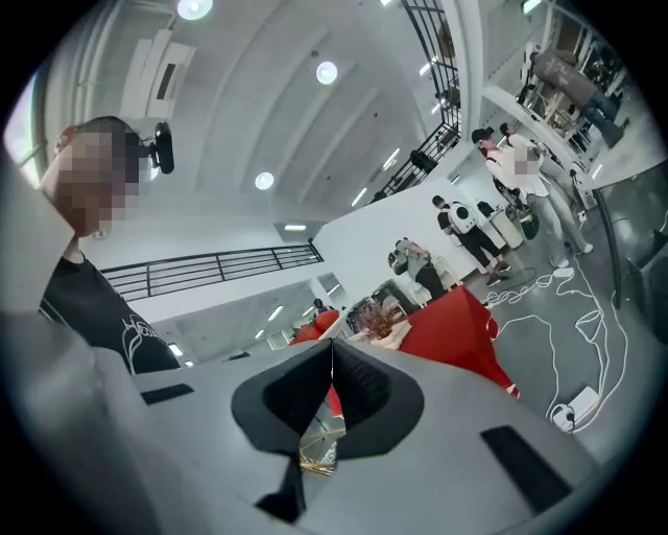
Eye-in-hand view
Quick one: depth of point (240, 302) (m)?
Close to 3.05 m.
In three-dimensional space, how far apart are point (384, 253) and point (368, 119) (m)?
About 5.43 m, straight-line.
Between the red table and point (456, 335), which is nearer the lens?
Point (456, 335), by the look of it.
